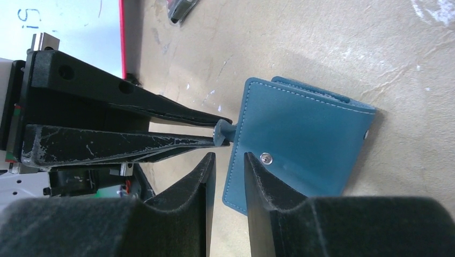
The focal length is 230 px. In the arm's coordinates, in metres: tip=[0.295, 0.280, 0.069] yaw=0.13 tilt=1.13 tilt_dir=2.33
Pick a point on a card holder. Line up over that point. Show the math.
Card holder: pixel (300, 134)
Going straight down, the gripper lands at: (286, 148)
Gap right in the picture ≈ 0.031 m
Gap up in the picture ≈ 0.014 m
Picture right, in the arm's axes = (cos(yaw), sin(yaw)) = (cos(0.13), sin(0.13)) = (0.992, 0.130)
Picture up, in the arm's axes = (-sin(yaw), cos(yaw)) = (-0.130, 0.992)
Move = gap right * picture right + gap up * picture up = 0.031 * (0.992, 0.130) + 0.014 * (-0.130, 0.992) = (0.029, 0.018) m
New position = tip + move = (0.295, 0.280) + (0.029, 0.018) = (0.324, 0.298) m
Length of the move = sqrt(0.029^2 + 0.018^2) = 0.034 m
Already lined up (within 0.02 m)? 0.034 >= 0.02, so no
